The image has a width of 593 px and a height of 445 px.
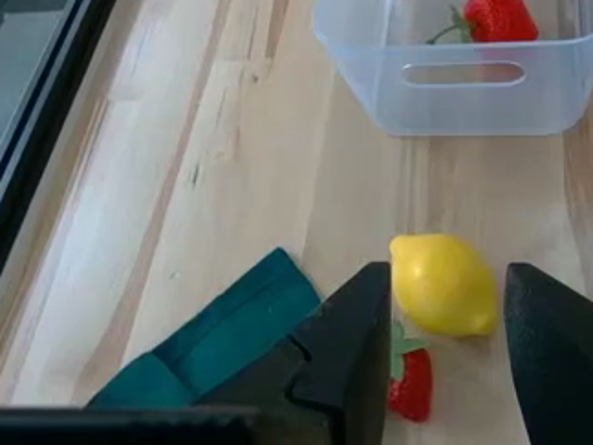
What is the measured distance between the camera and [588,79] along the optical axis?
256 mm

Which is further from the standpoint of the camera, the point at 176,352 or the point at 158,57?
the point at 158,57

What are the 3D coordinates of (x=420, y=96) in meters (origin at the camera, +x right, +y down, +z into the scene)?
(0.064, -0.066, 0.301)

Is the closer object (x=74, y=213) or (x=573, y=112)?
(x=573, y=112)

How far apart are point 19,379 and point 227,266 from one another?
0.123 meters

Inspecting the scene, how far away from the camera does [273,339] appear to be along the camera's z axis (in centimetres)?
30.2

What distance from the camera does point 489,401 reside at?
0.845ft

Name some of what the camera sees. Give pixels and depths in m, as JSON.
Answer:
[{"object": "small lemon", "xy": [443, 286], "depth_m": 0.254}]

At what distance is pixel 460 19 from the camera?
34.6 cm

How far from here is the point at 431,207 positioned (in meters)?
0.306

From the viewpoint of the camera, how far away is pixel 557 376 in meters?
0.077

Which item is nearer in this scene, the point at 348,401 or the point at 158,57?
the point at 348,401

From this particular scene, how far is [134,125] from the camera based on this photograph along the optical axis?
400 mm

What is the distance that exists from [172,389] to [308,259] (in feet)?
0.294

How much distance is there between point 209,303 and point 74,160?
14.8 centimetres

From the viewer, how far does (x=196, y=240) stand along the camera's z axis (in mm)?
347

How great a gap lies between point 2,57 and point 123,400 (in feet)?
6.391

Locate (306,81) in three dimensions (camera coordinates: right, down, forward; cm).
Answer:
(0.7, -8.8, 37.0)
